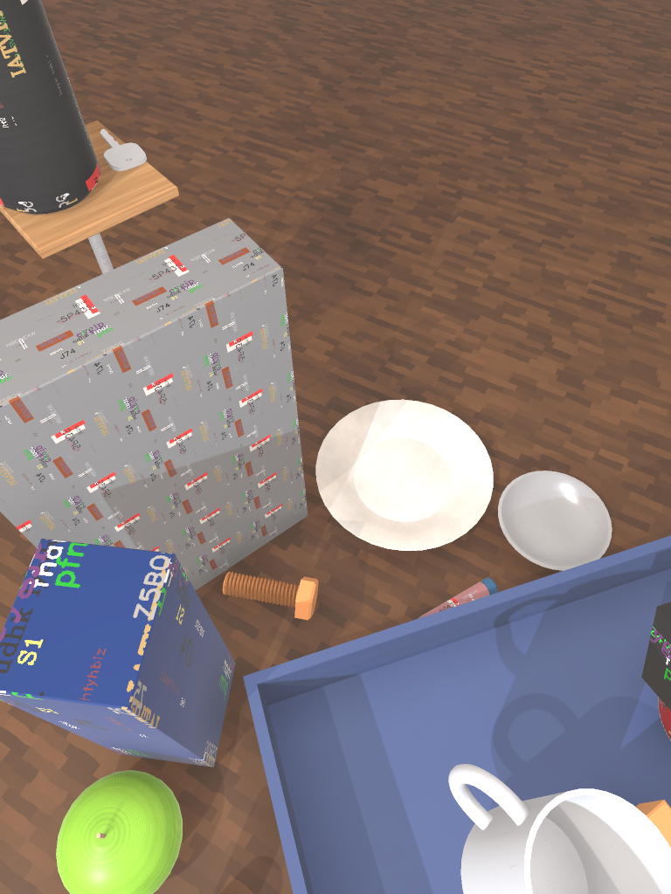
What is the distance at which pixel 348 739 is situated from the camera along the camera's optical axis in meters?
0.461

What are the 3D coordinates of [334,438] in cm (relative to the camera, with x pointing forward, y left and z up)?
(59.5, 0.1, 0.8)

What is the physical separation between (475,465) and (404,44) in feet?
2.929

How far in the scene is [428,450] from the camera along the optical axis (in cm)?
60.4

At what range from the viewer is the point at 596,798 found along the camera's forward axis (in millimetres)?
317

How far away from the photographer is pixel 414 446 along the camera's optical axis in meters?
0.606

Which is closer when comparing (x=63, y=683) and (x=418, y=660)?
(x=63, y=683)

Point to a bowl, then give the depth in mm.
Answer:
(554, 519), 560 mm

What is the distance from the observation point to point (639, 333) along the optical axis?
0.694 meters

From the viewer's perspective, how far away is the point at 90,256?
2.546 ft

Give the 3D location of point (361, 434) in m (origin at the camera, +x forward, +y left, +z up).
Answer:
(0.606, -0.026, 0.013)

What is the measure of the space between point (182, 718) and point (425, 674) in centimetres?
20.7

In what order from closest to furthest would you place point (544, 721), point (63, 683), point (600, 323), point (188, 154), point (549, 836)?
point (63, 683), point (549, 836), point (544, 721), point (600, 323), point (188, 154)

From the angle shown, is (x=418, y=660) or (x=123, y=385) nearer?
(x=123, y=385)

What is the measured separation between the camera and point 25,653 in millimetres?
286

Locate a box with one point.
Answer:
(117, 652)

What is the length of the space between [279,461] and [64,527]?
16.1 centimetres

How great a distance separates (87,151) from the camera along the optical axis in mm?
381

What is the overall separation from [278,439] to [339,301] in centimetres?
33.1
